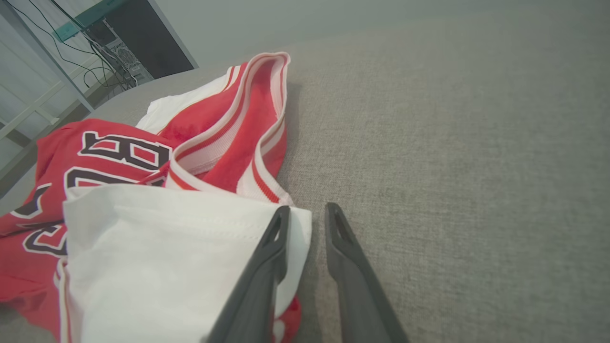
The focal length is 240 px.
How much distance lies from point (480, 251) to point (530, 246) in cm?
1.6

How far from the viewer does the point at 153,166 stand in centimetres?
14.8

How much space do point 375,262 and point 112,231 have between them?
0.404ft

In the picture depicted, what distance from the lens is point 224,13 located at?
1.691ft

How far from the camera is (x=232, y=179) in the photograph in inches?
5.03

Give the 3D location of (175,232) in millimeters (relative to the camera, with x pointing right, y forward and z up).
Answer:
(-56, 101, -27)

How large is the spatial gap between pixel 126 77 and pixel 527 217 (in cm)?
124.4

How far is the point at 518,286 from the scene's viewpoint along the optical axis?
7.4 centimetres

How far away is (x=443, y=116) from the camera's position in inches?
5.12

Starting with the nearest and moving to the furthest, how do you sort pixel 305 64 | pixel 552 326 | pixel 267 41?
pixel 552 326
pixel 305 64
pixel 267 41

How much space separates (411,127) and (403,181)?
0.038 m

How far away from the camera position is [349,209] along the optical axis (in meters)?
0.112

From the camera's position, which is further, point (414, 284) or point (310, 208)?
point (310, 208)

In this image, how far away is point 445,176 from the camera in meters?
0.106

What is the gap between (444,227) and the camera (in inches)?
3.65

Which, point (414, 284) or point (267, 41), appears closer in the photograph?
point (414, 284)

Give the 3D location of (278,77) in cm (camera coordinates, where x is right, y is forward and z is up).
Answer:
(-2.0, 17.9, 7.1)

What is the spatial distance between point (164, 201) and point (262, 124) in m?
0.074

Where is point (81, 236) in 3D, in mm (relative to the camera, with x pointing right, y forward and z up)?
(-108, 110, -32)

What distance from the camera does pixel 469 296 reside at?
0.076m

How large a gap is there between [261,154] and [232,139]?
3.1cm

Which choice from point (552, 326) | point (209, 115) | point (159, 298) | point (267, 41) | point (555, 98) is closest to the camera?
point (552, 326)
